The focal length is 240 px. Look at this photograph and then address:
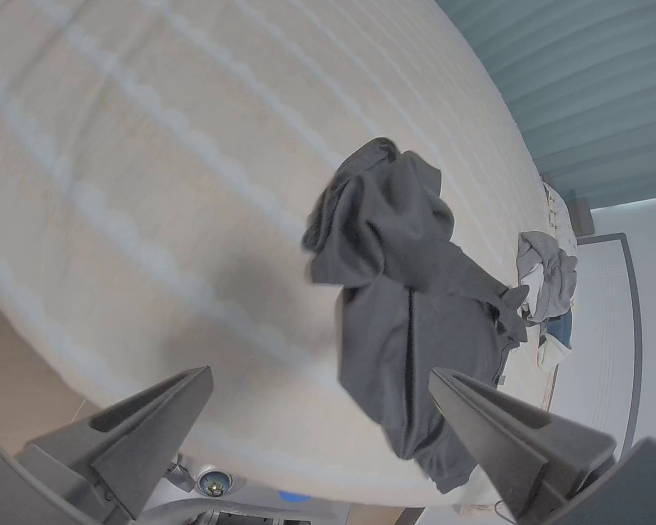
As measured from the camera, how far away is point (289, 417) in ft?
0.50

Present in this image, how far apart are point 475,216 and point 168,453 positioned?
0.43 metres

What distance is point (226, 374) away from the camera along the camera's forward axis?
0.13m

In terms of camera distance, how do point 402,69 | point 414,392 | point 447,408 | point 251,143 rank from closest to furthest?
point 447,408 → point 251,143 → point 414,392 → point 402,69

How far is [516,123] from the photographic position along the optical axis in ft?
3.47

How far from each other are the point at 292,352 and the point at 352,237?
0.296 ft

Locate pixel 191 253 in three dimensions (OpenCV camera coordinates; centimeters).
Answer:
(-8.1, -0.5, 12.8)

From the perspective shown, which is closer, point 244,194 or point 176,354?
point 176,354

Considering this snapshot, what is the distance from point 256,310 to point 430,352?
190 millimetres

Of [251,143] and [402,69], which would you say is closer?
[251,143]

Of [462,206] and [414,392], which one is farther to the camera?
[462,206]

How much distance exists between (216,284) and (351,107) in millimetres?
211

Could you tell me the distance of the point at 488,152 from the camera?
0.44 meters

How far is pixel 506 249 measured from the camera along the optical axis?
0.42 meters

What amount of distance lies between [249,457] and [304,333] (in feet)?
0.33

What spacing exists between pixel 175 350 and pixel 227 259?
0.06 metres

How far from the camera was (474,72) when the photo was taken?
57.0cm

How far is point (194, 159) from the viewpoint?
132 mm

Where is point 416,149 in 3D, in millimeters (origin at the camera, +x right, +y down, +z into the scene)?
(111, -139, 266)

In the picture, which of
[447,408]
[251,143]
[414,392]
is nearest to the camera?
[447,408]

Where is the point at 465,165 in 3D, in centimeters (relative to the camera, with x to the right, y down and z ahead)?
(23.2, -16.1, 34.7)

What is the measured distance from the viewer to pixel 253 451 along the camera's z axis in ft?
0.44

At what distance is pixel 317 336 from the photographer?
0.558 ft
